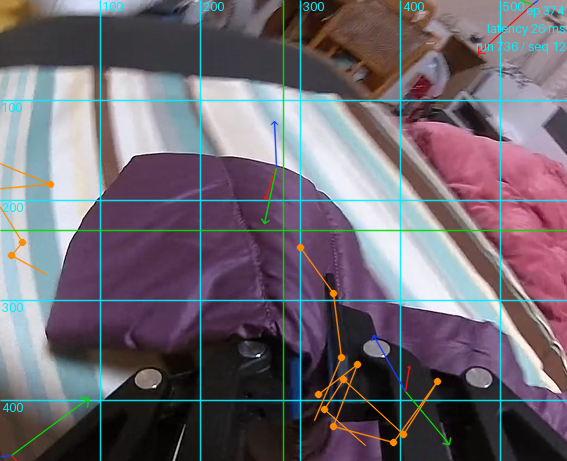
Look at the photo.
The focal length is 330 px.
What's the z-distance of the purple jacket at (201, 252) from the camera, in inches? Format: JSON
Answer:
{"result_in": 4.1}
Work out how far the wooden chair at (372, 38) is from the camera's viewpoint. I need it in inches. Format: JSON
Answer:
{"result_in": 40.3}
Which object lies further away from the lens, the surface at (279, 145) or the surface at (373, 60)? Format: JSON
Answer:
{"result": "surface at (373, 60)"}
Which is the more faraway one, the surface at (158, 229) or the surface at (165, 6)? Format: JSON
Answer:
{"result": "surface at (165, 6)"}
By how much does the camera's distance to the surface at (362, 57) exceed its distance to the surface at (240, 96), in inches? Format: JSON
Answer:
{"result_in": 32.1}
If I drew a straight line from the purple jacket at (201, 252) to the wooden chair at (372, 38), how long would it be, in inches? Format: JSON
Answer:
{"result_in": 47.5}
